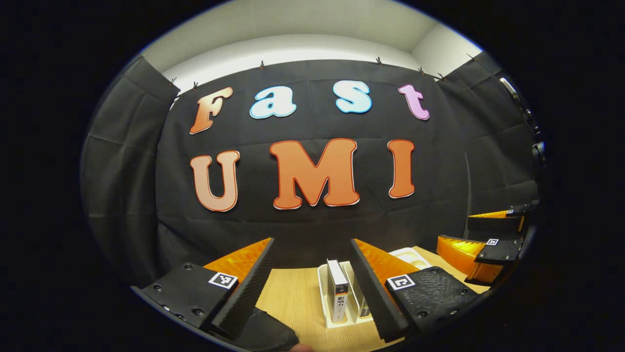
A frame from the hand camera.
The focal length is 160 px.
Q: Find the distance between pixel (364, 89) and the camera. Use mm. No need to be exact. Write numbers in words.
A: six hundred seventy-one millimetres
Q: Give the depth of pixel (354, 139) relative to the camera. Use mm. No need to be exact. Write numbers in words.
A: six hundred sixty-seven millimetres
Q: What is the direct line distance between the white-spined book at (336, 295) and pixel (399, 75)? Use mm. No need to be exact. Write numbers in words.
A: one thousand two hundred fifty-one millimetres
